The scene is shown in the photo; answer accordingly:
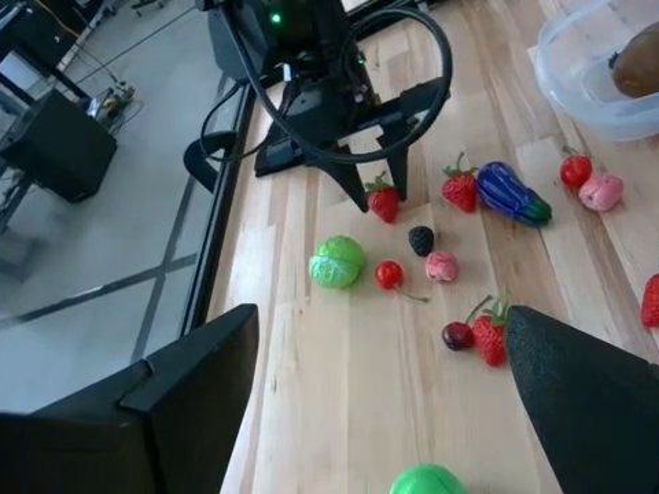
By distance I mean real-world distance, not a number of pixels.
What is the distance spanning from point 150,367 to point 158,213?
2.780 metres

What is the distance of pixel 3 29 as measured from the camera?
341.4 cm

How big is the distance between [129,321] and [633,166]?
2.265 metres

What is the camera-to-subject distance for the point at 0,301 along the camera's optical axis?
313.0cm

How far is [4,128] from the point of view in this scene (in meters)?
3.334

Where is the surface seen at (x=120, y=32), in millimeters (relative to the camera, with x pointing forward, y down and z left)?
(5150, -2437, 2370)

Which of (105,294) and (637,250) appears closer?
(637,250)

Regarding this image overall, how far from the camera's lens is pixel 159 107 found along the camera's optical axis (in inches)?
144.51

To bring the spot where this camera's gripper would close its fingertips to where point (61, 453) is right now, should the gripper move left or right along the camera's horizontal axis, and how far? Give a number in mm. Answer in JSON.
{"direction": "left", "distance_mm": 41}

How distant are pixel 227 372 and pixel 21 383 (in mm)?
2901

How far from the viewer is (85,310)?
2.481 m

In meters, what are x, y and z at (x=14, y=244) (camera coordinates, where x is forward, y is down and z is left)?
(3.573, -0.015, 2.459)

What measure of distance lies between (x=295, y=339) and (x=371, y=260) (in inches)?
4.14

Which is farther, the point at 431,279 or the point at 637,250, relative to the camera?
the point at 431,279

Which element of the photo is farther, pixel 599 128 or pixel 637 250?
pixel 599 128

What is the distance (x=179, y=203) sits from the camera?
8.536 ft

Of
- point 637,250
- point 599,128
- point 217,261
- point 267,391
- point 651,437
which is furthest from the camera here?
point 217,261

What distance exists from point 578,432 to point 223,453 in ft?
0.213

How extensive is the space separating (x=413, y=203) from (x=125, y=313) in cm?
215.5

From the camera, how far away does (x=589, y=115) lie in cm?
33.0

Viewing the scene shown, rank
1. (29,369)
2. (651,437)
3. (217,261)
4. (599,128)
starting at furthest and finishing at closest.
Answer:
(29,369) > (217,261) > (599,128) > (651,437)

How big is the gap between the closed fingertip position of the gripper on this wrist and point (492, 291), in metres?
0.265

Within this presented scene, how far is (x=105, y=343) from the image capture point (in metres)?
2.202

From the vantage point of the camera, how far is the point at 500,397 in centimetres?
30.1

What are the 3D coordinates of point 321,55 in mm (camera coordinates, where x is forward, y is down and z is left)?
(331, -142, 5)

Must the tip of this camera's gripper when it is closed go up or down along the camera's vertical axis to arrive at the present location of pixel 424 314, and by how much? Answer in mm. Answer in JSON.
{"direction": "down", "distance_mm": 37}

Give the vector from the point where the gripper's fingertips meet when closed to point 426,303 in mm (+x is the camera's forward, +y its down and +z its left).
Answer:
(264, 28, -66)
